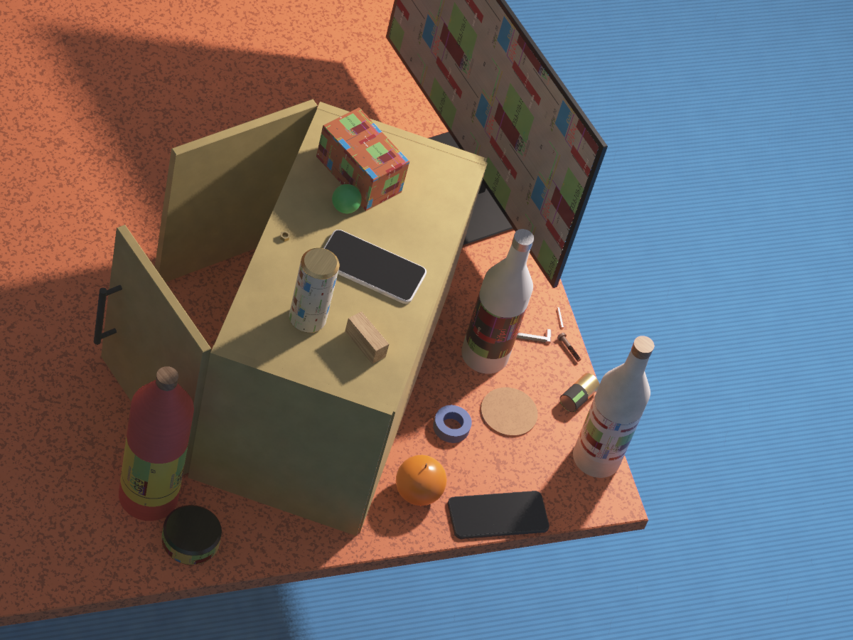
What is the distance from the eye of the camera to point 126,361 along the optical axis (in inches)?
145.63

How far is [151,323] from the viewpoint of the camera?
3.557 metres

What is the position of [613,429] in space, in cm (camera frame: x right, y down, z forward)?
(27.8, 16.3, 371.1)

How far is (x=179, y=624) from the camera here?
14.294 feet

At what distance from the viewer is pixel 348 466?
11.644 ft

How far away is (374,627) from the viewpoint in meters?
4.420

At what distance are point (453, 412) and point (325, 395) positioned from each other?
0.429m

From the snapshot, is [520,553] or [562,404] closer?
[562,404]

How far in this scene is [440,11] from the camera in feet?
13.010

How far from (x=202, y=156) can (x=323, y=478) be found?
0.509 m

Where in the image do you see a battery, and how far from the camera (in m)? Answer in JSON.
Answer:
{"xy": [579, 392], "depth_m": 3.866}

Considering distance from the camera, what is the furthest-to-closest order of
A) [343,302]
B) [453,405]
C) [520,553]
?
[520,553], [453,405], [343,302]

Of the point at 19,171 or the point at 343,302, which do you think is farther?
the point at 19,171

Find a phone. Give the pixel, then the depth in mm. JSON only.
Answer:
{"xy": [375, 267], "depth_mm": 3561}

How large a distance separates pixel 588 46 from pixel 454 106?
1381 mm

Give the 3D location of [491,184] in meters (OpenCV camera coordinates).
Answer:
(0.104, -0.217, 3.993)

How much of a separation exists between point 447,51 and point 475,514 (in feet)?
2.514

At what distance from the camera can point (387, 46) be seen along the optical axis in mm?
4268

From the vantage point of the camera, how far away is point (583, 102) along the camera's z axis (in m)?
5.250
